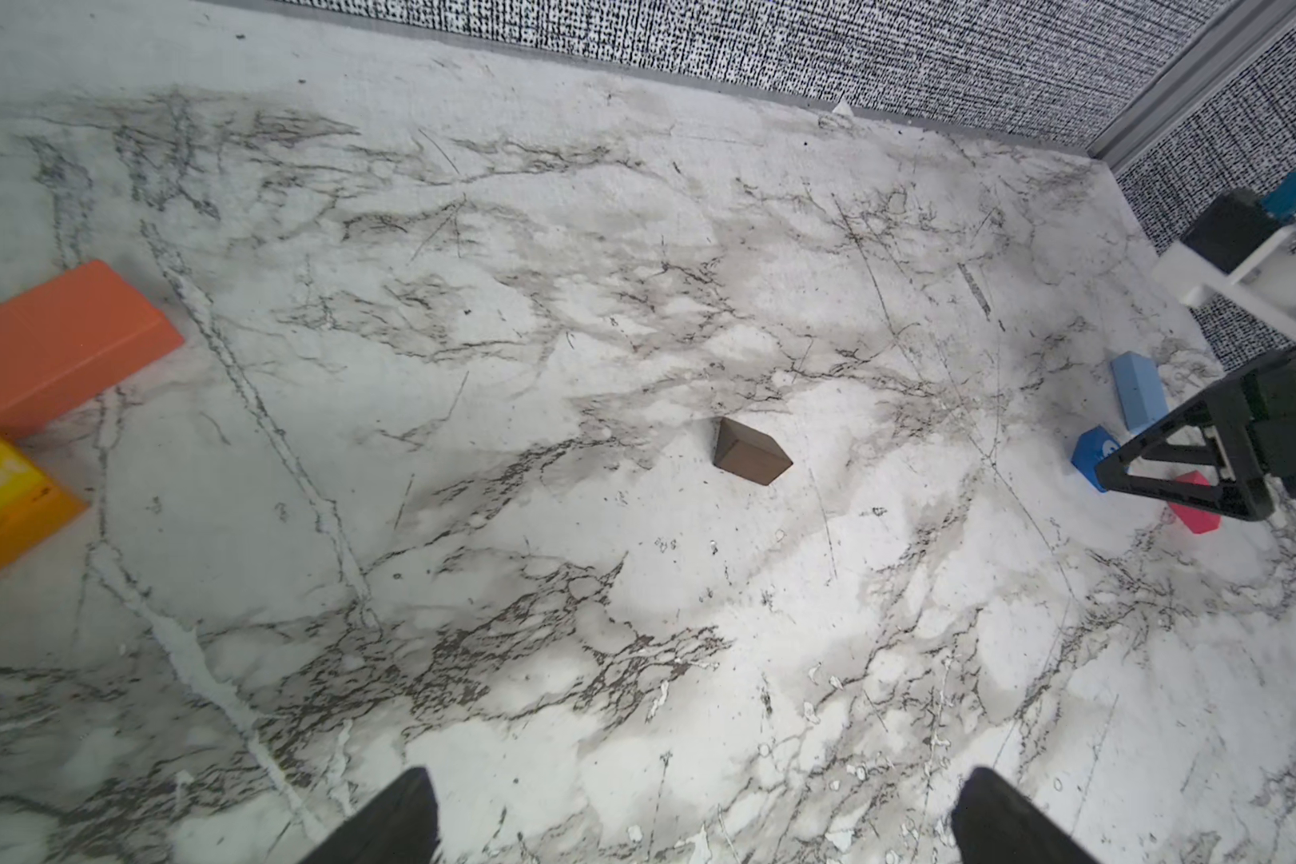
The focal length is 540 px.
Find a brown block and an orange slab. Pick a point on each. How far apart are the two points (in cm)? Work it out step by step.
Brown block: pixel (750, 454), depth ≈ 24.4 cm
Orange slab: pixel (106, 331), depth ≈ 17.5 cm
Offset in the image plane ≈ 22.0 cm
Depth offset = 24.4 - 17.5 = 6.9 cm
Distance = sqrt(offset in the image plane^2 + depth offset^2) = sqrt(22.0^2 + 6.9^2) = 23.1 cm
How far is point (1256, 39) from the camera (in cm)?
48.5
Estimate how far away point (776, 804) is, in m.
0.216
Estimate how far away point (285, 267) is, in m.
0.217
